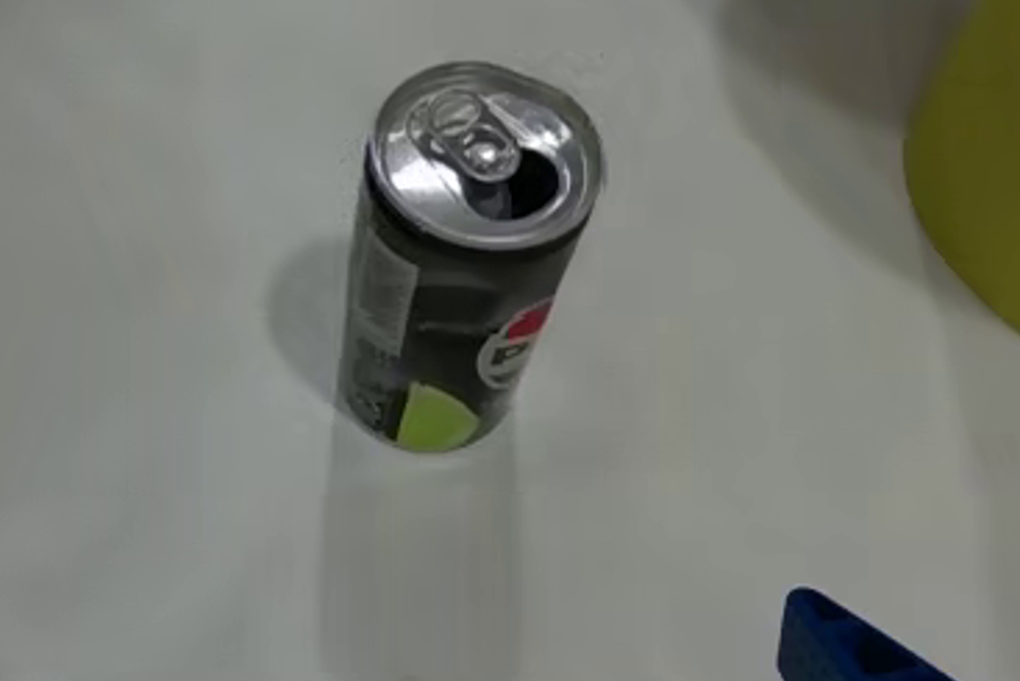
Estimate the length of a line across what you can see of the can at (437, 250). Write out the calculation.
Actual span ≈ 4.7 cm
Opposite edges: (356, 217), (552, 297)
Span in pixels = √((552 - 356)² + (297 - 217)²) = 212 px
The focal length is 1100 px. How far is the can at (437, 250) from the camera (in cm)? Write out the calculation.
Depth = focal length × actual span / span in pixels = 1100 × 4.7 / 212 = 24.4 cm
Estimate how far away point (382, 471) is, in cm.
30.1
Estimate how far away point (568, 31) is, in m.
0.402
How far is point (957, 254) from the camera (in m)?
0.356
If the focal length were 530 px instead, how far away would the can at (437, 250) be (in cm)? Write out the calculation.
Depth = focal length × actual span / span in pixels = 530 × 4.7 / 212 = 11.8 cm
